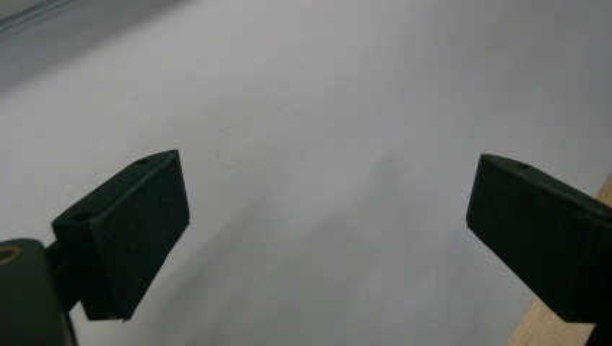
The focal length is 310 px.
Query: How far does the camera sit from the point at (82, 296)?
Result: 2.5 inches
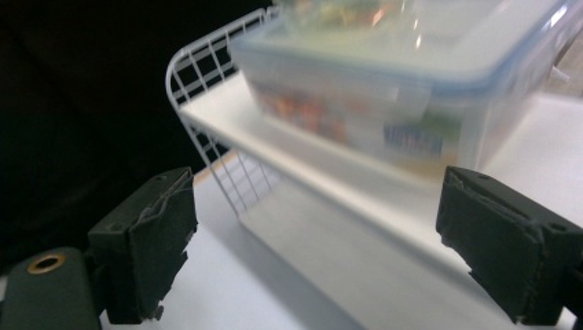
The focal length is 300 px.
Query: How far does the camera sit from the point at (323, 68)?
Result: 6.6 inches
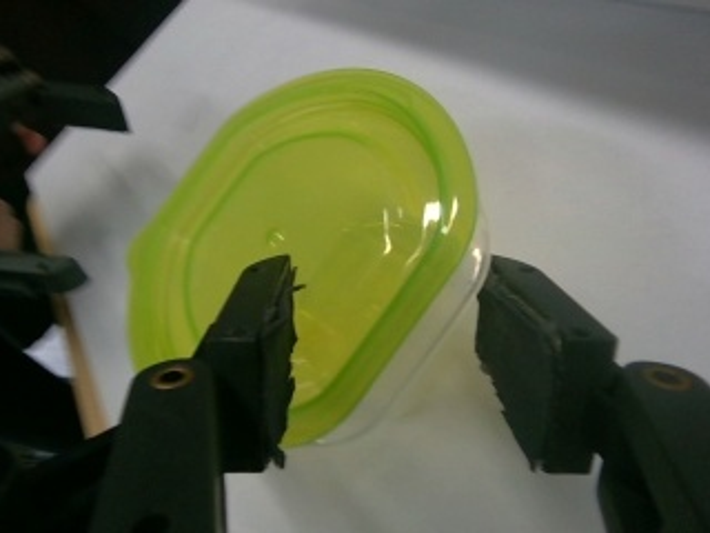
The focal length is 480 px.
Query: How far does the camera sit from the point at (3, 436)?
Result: 15.8 inches
